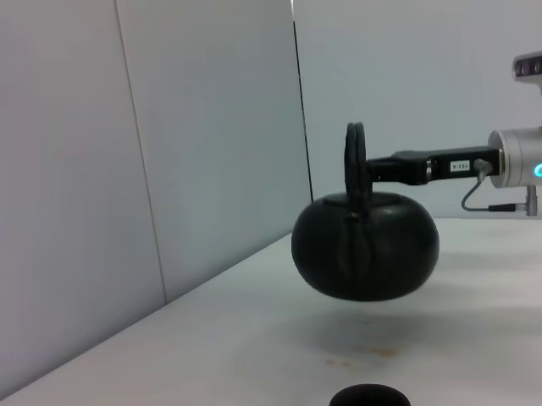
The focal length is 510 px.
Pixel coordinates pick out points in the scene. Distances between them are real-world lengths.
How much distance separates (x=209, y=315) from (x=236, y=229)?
8.32 inches

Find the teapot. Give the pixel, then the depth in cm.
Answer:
[367, 244], 40.4 cm

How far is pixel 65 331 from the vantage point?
0.535m

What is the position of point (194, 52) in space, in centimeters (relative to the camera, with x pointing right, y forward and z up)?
(-9.5, 69.0, 20.4)

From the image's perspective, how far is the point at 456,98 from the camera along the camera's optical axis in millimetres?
808

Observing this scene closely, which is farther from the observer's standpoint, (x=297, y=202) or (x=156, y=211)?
(x=297, y=202)

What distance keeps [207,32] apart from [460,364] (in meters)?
0.526

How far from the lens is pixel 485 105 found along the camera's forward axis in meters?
0.791

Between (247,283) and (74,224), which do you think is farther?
(247,283)

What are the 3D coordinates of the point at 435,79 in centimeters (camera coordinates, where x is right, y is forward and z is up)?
(26.7, 81.5, 19.6)

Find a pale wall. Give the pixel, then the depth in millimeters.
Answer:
(212, 151), 725 millimeters

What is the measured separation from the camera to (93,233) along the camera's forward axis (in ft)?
1.840

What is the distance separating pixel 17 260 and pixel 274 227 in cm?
45.0

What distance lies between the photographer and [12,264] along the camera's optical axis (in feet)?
1.596

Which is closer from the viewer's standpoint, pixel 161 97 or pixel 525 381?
pixel 525 381

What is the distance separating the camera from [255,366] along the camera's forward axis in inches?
18.06

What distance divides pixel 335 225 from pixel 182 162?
0.313m

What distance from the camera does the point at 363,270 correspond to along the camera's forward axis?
0.406 meters

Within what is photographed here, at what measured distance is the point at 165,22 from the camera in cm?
64.5
